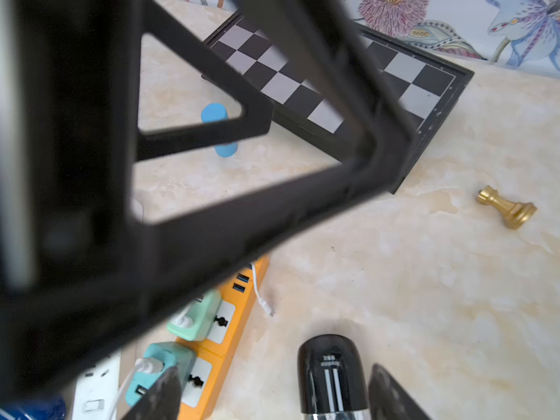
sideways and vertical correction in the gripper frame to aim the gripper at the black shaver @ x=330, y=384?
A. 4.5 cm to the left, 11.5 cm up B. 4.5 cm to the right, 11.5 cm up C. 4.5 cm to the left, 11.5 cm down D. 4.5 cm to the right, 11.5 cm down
D

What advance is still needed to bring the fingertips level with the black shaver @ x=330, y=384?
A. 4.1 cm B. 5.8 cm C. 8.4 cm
C

